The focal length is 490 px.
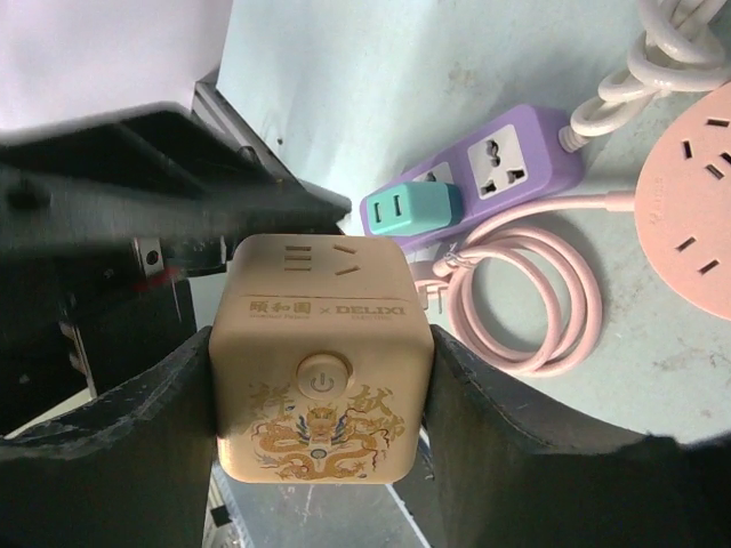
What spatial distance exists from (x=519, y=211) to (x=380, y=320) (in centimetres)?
19.9

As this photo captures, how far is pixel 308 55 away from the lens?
1.566ft

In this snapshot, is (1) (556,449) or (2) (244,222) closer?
(1) (556,449)

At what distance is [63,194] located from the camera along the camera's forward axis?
0.117 meters

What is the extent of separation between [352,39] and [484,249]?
0.236 m

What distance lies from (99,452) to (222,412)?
0.055m

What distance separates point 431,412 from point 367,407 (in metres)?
0.022

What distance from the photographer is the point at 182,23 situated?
0.637m

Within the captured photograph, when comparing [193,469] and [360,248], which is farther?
[360,248]

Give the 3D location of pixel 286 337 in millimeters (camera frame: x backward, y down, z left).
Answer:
(-114, 15, 19)

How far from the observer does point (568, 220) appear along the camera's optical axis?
0.291m

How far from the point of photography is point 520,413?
0.082 meters

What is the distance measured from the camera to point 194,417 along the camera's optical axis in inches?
4.39

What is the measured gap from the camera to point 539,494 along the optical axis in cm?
6.8

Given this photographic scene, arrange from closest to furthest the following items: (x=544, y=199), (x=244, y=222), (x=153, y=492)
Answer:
1. (x=153, y=492)
2. (x=244, y=222)
3. (x=544, y=199)

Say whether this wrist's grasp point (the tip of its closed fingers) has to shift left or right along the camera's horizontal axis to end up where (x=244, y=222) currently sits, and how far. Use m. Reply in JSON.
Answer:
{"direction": "left", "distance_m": 0.019}

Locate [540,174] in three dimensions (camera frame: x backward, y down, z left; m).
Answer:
(-0.269, -0.053, -0.092)

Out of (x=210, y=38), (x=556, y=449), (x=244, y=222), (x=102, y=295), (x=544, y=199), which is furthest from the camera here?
(x=210, y=38)

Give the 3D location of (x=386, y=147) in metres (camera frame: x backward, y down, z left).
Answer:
(-0.403, -0.103, -0.016)

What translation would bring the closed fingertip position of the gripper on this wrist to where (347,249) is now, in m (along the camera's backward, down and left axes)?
(-0.001, -0.026, -0.008)

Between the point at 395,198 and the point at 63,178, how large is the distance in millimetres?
198

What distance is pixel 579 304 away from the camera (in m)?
0.283

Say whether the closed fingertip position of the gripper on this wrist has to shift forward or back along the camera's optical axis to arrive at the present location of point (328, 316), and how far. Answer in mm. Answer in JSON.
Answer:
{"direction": "back", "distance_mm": 29}

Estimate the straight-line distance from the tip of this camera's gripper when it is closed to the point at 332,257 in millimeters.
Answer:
24

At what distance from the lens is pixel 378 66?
0.401m

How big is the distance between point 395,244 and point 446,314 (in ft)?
0.714
